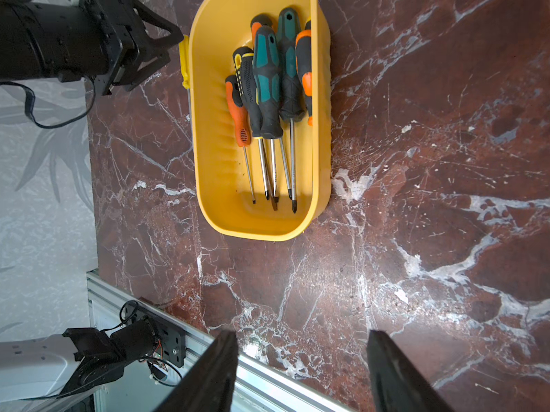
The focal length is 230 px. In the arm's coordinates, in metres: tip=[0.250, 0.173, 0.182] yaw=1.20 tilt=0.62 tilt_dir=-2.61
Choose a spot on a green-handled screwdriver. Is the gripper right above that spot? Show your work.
Green-handled screwdriver: pixel (291, 112)
Where the gripper would land: (383, 242)
Gap right in the image ≈ -0.097 m
Gap up in the image ≈ 0.133 m
Image right, in the arm's axes = (cos(yaw), sin(yaw)) = (cos(1.20), sin(1.20)) = (0.362, 0.932)
Image up, in the arm's axes = (-sin(yaw), cos(yaw)) = (-0.932, 0.362)
Move = gap right × image right + gap up × image up = -0.097 × (0.362, 0.932) + 0.133 × (-0.932, 0.362) = (-0.159, -0.042) m
Goal = tip + move = (0.250, 0.173) + (-0.159, -0.042) = (0.091, 0.131) m
Distance to move = √((-0.159)² + (-0.042)²) = 0.164 m
Lined up (within 0.02 m)? 0.164 ≥ 0.02, so no
